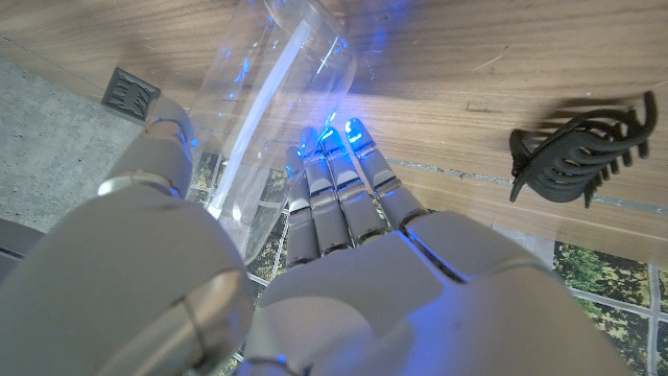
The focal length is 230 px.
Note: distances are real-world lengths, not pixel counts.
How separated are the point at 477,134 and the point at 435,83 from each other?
6.9 centimetres

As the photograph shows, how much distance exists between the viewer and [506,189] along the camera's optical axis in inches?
11.03

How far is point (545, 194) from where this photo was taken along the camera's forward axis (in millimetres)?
185

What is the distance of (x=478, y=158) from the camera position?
23.0 centimetres

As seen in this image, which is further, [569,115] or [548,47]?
[569,115]

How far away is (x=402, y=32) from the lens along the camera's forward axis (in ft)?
0.414

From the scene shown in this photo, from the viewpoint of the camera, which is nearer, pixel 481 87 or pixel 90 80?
pixel 481 87

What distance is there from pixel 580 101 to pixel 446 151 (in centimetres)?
11.0

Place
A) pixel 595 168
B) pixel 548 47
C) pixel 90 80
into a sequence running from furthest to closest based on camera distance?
1. pixel 90 80
2. pixel 595 168
3. pixel 548 47

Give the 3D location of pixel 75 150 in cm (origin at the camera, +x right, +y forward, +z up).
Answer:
(-61.4, 56.8, 9.5)

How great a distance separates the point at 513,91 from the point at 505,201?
23.4 centimetres

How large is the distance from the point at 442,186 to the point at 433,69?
0.770 ft

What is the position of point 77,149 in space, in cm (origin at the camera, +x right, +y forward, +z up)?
(-61.2, 57.0, 9.7)

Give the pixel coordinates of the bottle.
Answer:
[277, 99]

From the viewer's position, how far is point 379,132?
246 millimetres

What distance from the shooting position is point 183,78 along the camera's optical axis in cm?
27.9

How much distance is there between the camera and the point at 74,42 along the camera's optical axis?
0.906 ft

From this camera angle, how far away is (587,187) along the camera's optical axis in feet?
0.555
